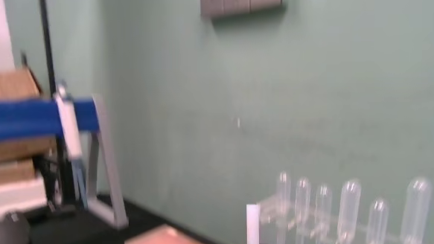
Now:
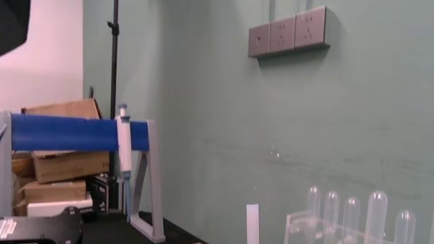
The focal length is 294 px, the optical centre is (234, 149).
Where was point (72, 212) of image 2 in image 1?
[15, 218]
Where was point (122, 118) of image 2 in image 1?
[63, 99]
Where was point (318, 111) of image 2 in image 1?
[278, 76]
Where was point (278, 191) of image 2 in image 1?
[241, 160]
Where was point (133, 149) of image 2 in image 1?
[81, 130]
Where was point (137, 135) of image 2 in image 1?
[83, 115]
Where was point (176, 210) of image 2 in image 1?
[138, 183]
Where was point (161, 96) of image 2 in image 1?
[108, 62]
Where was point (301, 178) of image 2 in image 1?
[264, 146]
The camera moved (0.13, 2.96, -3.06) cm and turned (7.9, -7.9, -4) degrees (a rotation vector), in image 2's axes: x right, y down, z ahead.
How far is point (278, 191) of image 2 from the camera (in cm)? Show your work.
Same point in image 1: (241, 160)
Lens distortion: small
Without the rotation = (241, 160) rotated by (-7.9, 7.9, 4) degrees = (280, 203)
Shift in y = 203 - 191 = 12 px
Pixels from centre = 203 - 149 = 54 px
Depth = (focal length * move down - pixels from centre * move ahead) / shift = (294 * 2.96 - 54 * (-3.06)) / 12 = (870.24 - (-165.24)) / 12 = 1035.48 / 12 = 86.3 cm
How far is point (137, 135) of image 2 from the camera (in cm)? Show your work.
Same point in image 1: (83, 115)
Lens distortion: small
Without the rotation = (83, 115) rotated by (-7.9, 7.9, 4) degrees = (133, 148)
Shift in y = 148 - 135 = 13 px
Pixels from centre = 148 - 149 = -1 px
Depth = (focal length * move down - pixels from centre * move ahead) / shift = (294 * 2.96 - (-1) * (-3.06)) / 13 = (870.24 - 3.06) / 13 = 867.18 / 13 = 66.7 cm
